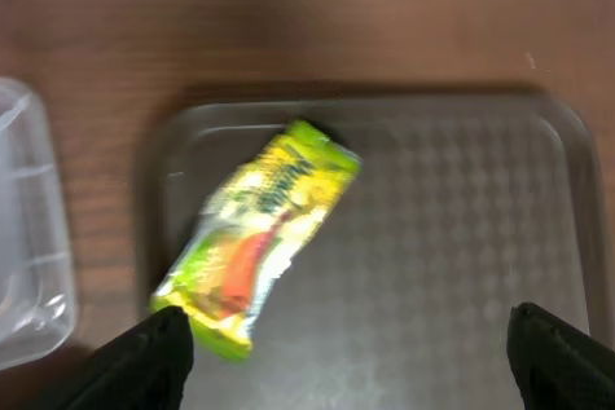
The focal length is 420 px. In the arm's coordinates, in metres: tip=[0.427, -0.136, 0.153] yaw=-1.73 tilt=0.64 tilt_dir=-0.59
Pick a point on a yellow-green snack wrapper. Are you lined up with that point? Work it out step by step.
Yellow-green snack wrapper: at (267, 210)
Where the gripper would land if lowered straight down: (267, 267)
Offset right in the image ≈ -0.001 m
Offset up in the image ≈ 0.031 m
Image right, in the arm's axes = (cos(yaw), sin(yaw)) = (cos(-1.73), sin(-1.73)) = (-0.159, -0.987)
Image up, in the arm's axes = (-sin(yaw), cos(yaw)) = (0.987, -0.159)
Move = offset right × image right + offset up × image up = -0.001 × (-0.159, -0.987) + 0.031 × (0.987, -0.159) = (0.031, -0.004) m
New position = tip + move = (0.427, -0.136) + (0.031, -0.004) = (0.458, -0.140) m
Distance to move = √(0.031² + (-0.004)²) = 0.031 m
Lined up (within 0.02 m)? 0.031 ≥ 0.02, so no
